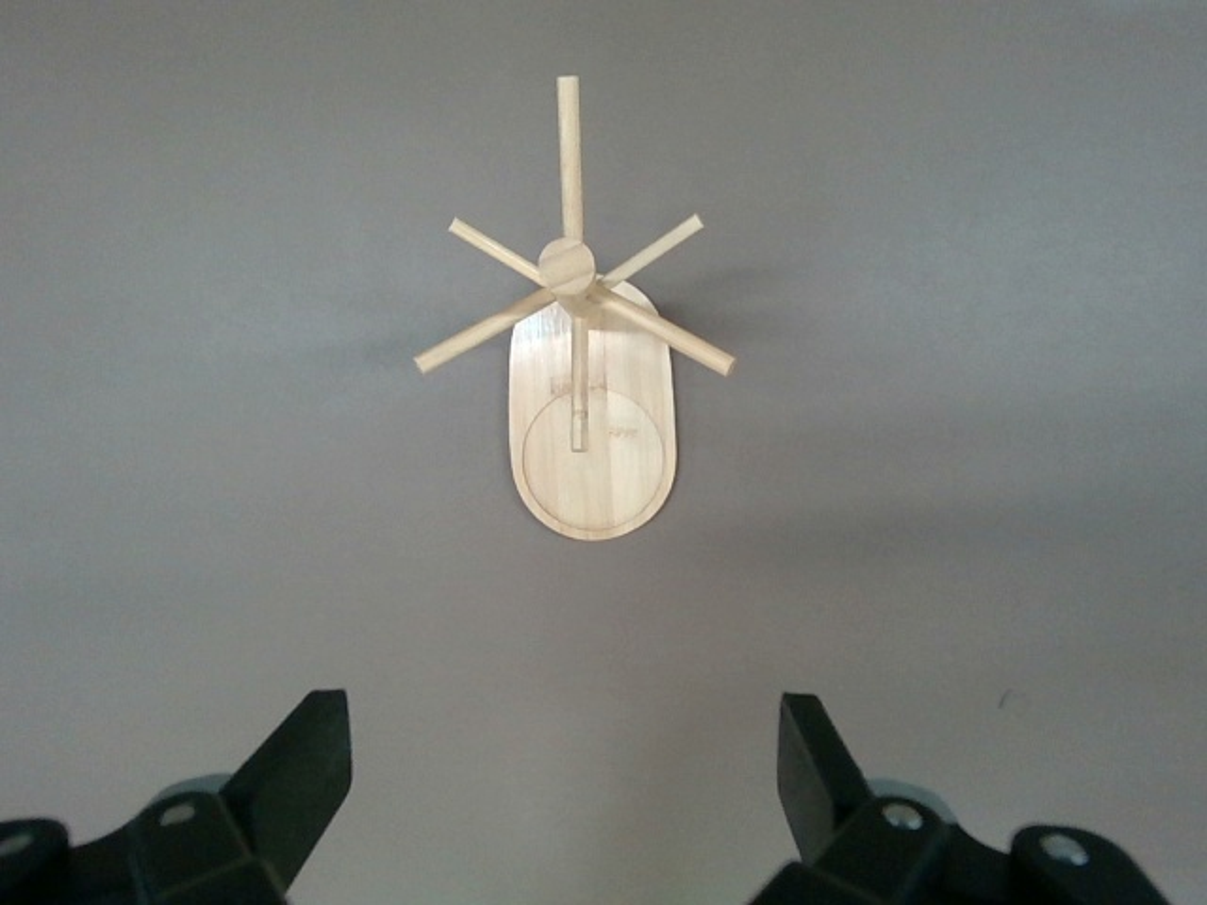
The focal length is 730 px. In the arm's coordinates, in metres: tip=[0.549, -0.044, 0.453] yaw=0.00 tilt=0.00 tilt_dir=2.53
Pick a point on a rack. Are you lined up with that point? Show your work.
Rack: at (583, 425)
Where the gripper would land: (599, 488)
Offset right in the image ≈ -0.006 m
Offset up in the image ≈ 0.059 m
Image right, in the arm's axes = (cos(yaw), sin(yaw)) = (cos(0.00), sin(0.00)) = (1.000, 0.000)
Image up, in the arm's axes = (-sin(yaw), cos(yaw)) = (0.000, 1.000)
Move = offset right × image right + offset up × image up = -0.006 × (1.000, 0.000) + 0.059 × (0.000, 1.000) = (-0.006, 0.059) m
Target = tip + move = (0.549, -0.044) + (-0.006, 0.059) = (0.543, 0.015) m
Distance to move = √((-0.006)² + 0.059²) = 0.059 m
Lined up (within 0.02 m)? 0.059 ≥ 0.02, so no
